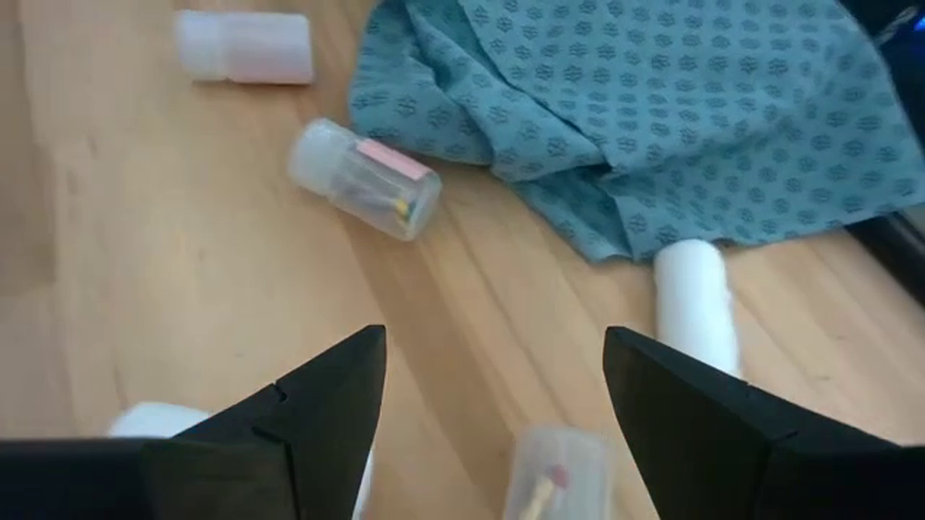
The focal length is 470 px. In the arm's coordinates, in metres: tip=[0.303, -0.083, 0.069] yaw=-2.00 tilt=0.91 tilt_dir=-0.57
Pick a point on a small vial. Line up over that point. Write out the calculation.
Small vial: pixel (557, 462)
Where the gripper would land: (449, 419)
Offset right in the picture ≈ 0.033 m
Offset up in the picture ≈ -0.018 m
Picture right, in the arm's axes = (cos(yaw), sin(yaw)) = (cos(-2.00), sin(-2.00)) = (-0.416, -0.909)
Picture up, in the arm's axes = (-sin(yaw), cos(yaw)) = (0.909, -0.416)
Move = offset right × picture right + offset up × picture up = 0.033 × (-0.416, -0.909) + (-0.018) × (0.909, -0.416) = (-0.030, -0.023) m
Target = tip + move = (0.303, -0.083) + (-0.030, -0.023) = (0.273, -0.106) m
Distance to move = √((-0.030)² + (-0.023)²) = 0.038 m
Lined up before moving (within 0.02 m)? 0.038 ≥ 0.02, so no
